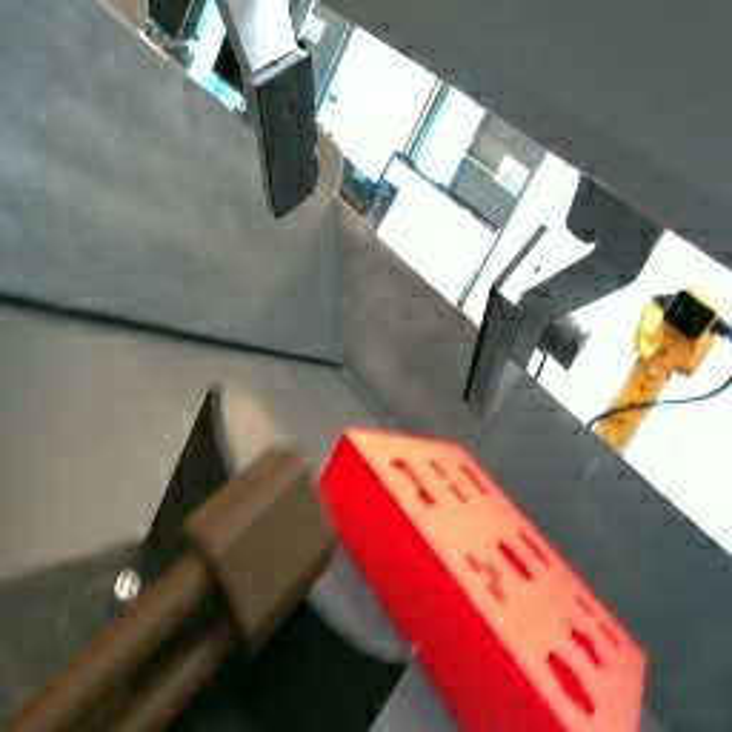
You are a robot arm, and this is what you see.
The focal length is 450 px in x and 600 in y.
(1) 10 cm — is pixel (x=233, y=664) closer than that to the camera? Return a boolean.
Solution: False
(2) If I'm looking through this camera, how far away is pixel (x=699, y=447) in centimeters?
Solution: Approx. 204.3 cm
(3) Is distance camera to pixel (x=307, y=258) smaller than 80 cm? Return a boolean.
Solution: True
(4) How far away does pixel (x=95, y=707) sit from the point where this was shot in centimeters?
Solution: Approx. 12.0 cm
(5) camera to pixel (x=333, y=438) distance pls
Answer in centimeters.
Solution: Approx. 45.3 cm
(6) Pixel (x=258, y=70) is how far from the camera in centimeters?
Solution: Approx. 12.9 cm
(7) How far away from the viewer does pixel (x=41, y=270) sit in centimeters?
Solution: Approx. 29.8 cm
